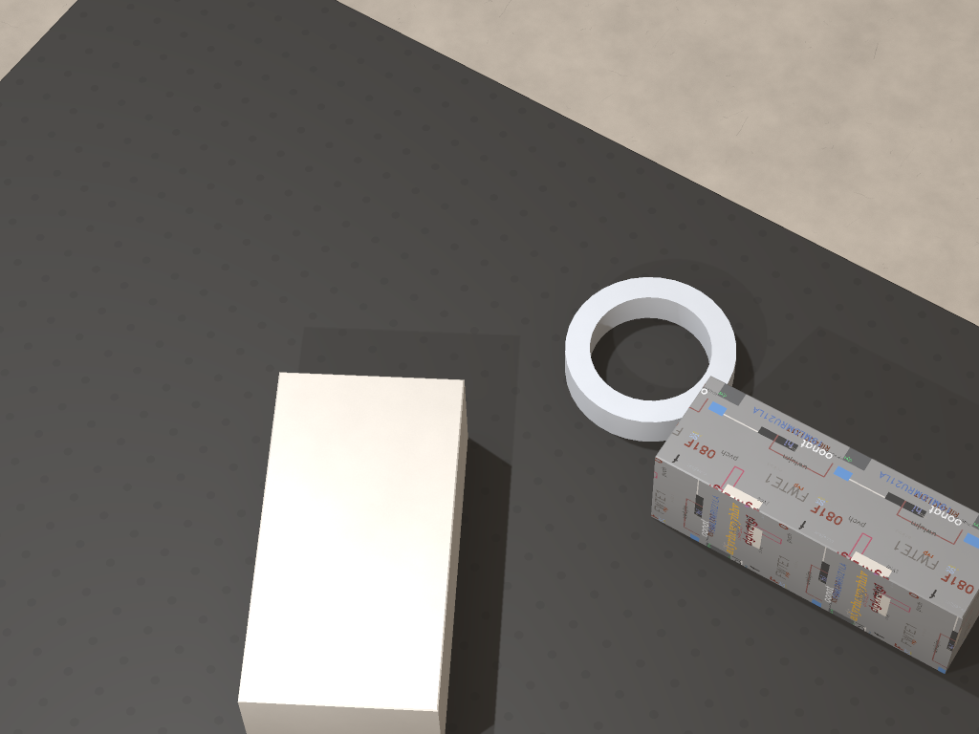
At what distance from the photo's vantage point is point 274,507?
1.410m

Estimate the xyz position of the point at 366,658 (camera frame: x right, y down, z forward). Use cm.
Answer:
(-6.9, 16.3, 135.9)

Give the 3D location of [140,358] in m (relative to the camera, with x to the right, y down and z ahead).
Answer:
(-0.222, -0.005, 1.547)

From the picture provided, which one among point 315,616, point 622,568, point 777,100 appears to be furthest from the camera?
point 777,100

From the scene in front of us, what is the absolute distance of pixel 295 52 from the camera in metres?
1.675

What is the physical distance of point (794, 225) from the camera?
257.0cm

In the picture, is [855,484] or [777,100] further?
[777,100]

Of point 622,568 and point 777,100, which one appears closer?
point 622,568

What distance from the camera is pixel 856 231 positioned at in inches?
100.93

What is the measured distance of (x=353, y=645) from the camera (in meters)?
1.363

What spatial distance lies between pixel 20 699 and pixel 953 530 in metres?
0.550

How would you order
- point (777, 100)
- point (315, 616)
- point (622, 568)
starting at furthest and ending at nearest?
point (777, 100)
point (622, 568)
point (315, 616)

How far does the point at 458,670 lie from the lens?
1.429 m

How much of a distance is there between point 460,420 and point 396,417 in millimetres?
38

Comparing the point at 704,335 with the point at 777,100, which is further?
the point at 777,100

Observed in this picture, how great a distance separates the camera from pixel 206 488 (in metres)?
1.497

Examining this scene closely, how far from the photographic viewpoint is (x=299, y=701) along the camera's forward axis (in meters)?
1.346

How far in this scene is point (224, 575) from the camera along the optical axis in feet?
4.807

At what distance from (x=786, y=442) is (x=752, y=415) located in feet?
0.085

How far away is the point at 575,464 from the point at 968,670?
26.8 cm

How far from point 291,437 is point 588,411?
0.194m

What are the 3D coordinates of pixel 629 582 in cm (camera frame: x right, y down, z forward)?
(8.4, 12.9, 145.7)

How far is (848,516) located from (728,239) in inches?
10.29
